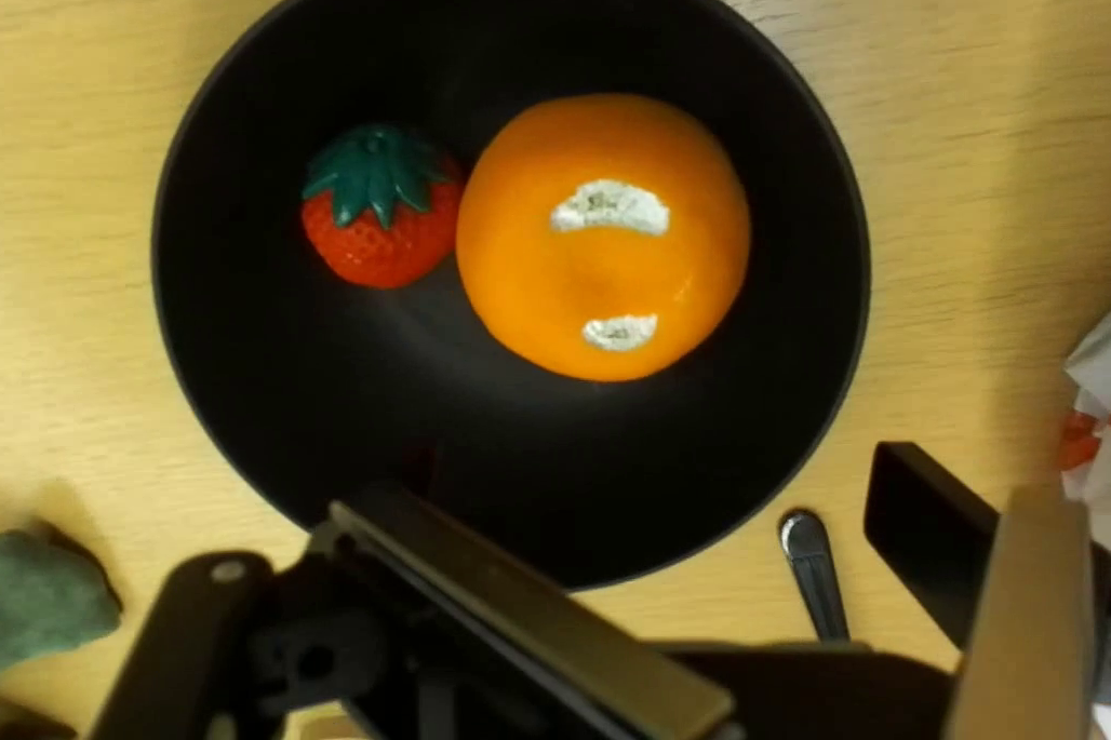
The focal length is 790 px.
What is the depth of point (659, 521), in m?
0.222
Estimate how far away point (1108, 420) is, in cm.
24.5
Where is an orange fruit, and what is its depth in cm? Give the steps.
Pixel: (604, 217)
Opposite edges: (457, 237), (749, 237)
Size in the image = 749 - 457 = 292 px
Actual size ≈ 7.1 cm
Distance = focal length · actual size / size in the image = 790 · 7.1 / 292 = 19.2 cm
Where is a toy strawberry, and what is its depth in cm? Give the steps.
Pixel: (383, 190)
Opposite edges: (368, 285), (391, 127)
Size in the image = √((391 - 368)² + (285 - 127)²) = 160 px
Actual size ≈ 4.3 cm
Distance = focal length · actual size / size in the image = 790 · 4.3 / 160 = 21.2 cm
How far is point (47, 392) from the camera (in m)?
0.299
